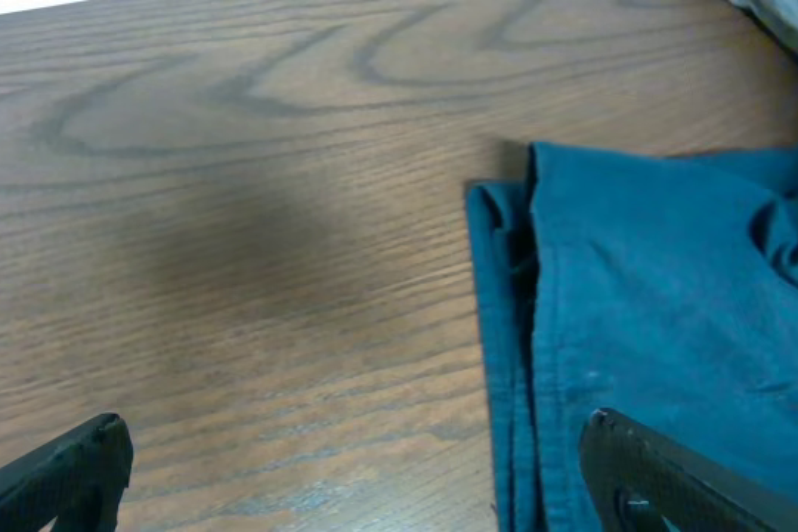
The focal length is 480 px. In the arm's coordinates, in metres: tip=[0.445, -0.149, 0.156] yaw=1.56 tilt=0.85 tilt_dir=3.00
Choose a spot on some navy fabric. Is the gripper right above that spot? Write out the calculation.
Navy fabric: pixel (650, 257)
Spot straight below the gripper: (307, 452)
Offset right in the picture ≈ 0.211 m
Offset up in the picture ≈ 0.116 m
Picture right, in the arm's axes = (cos(yaw), sin(yaw)) = (cos(1.56), sin(1.56)) = (0.011, 1.000)
Picture up, in the arm's axes = (-sin(yaw), cos(yaw)) = (-1.000, 0.011)
Move = offset right * picture right + offset up * picture up = 0.211 * (0.011, 1.000) + 0.116 * (-1.000, 0.011) = (-0.114, 0.212) m
Target = tip + move = (0.445, -0.149) + (-0.114, 0.212) = (0.331, 0.063) m
Length of the move = sqrt((-0.114)^2 + 0.212^2) = 0.241 m
Lined up (within 0.02 m)? 0.241 >= 0.02, so no
